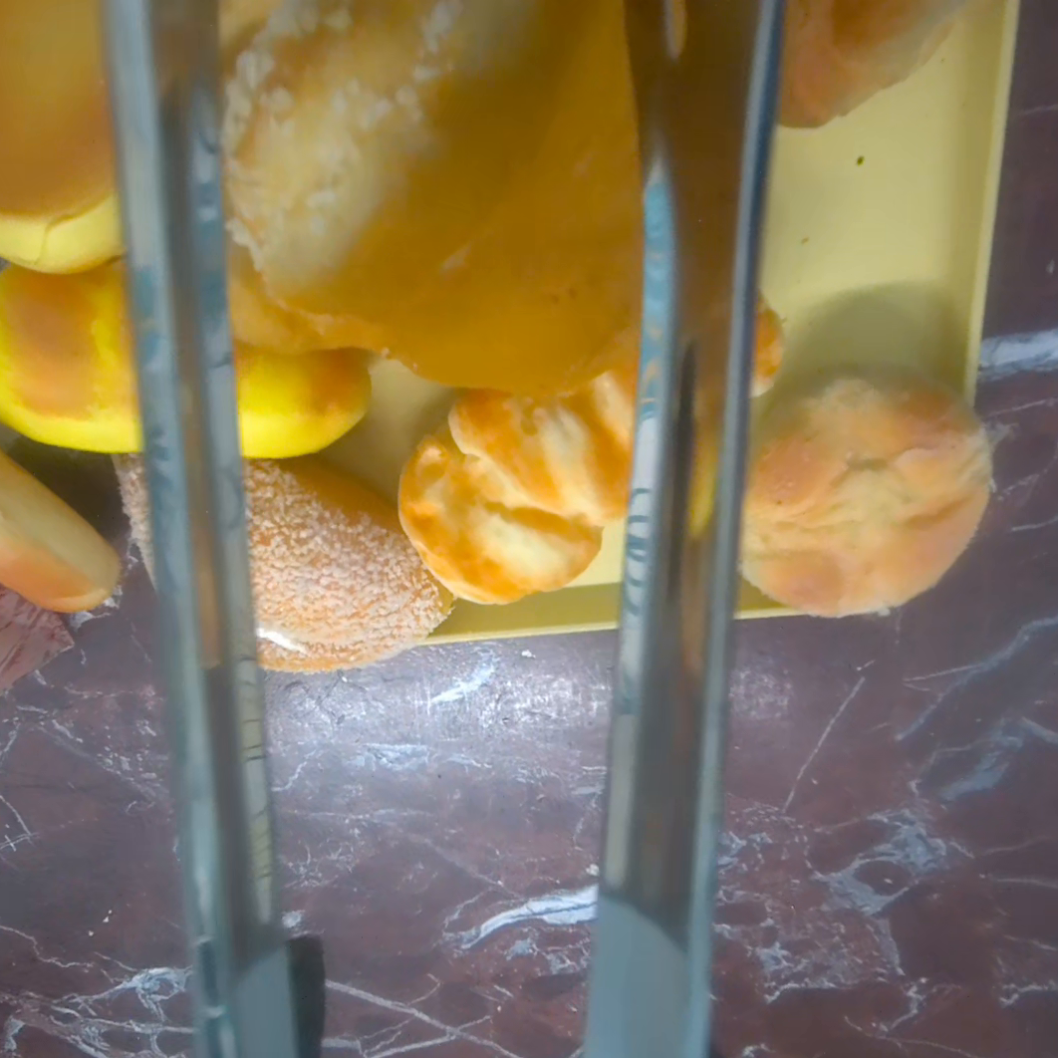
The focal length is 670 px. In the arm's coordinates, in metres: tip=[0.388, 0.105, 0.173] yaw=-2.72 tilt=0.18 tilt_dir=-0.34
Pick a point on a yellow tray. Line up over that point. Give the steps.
Yellow tray: pixel (880, 234)
Spot straight below the gripper: (517, 581)
Offset right in the image ≈ 0.099 m
Offset up in the image ≈ 0.104 m
Image right, in the arm's axes = (cos(yaw), sin(yaw)) = (cos(-2.72), sin(-2.72)) = (-0.912, -0.409)
Image up, in the arm's axes = (-sin(yaw), cos(yaw)) = (0.409, -0.912)
Move = offset right * image right + offset up * image up = 0.099 * (-0.912, -0.409) + 0.104 * (0.409, -0.912) = (-0.048, -0.135) m
Target = tip + move = (0.388, 0.105) + (-0.048, -0.135) = (0.340, -0.030) m
Length of the move = sqrt((-0.048)^2 + (-0.135)^2) = 0.143 m
Lined up before moving (within 0.02 m)? 0.143 >= 0.02, so no
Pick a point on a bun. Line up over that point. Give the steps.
Bun: pixel (866, 495)
Spot straight below the gripper: (517, 581)
Offset right in the image ≈ 0.094 m
Offset up in the image ≈ 0.042 m
Image right, in the arm's axes = (cos(yaw), sin(yaw)) = (cos(-2.72), sin(-2.72)) = (-0.912, -0.409)
Image up, in the arm's axes = (-sin(yaw), cos(yaw)) = (0.409, -0.912)
Move = offset right * image right + offset up * image up = 0.094 * (-0.912, -0.409) + 0.042 * (0.409, -0.912) = (-0.069, -0.077) m
Target = tip + move = (0.388, 0.105) + (-0.069, -0.077) = (0.319, 0.028) m
Length of the move = sqrt((-0.069)^2 + (-0.077)^2) = 0.103 m
Lined up before moving (within 0.02 m)? 0.103 >= 0.02, so no
